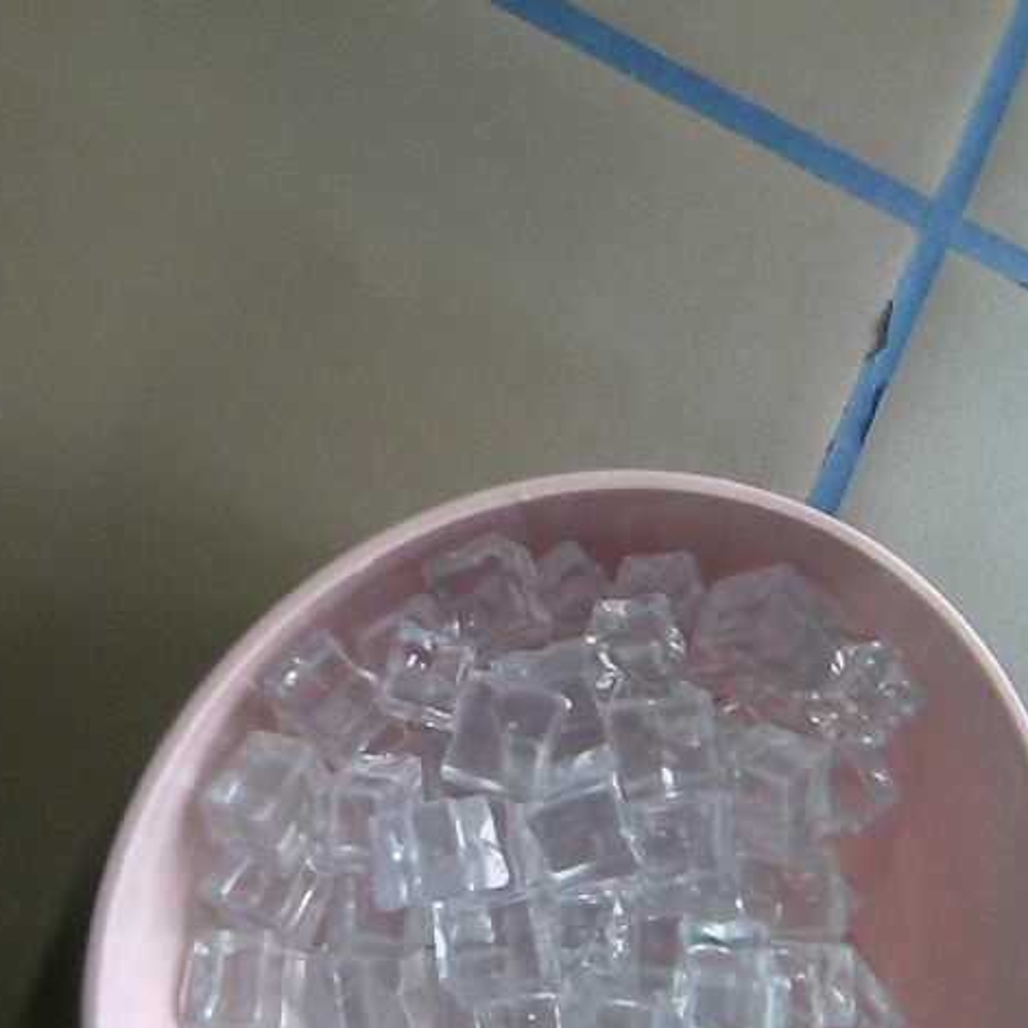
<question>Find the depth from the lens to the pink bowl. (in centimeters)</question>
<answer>23.7</answer>
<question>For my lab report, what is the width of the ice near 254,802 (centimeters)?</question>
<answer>2.3</answer>
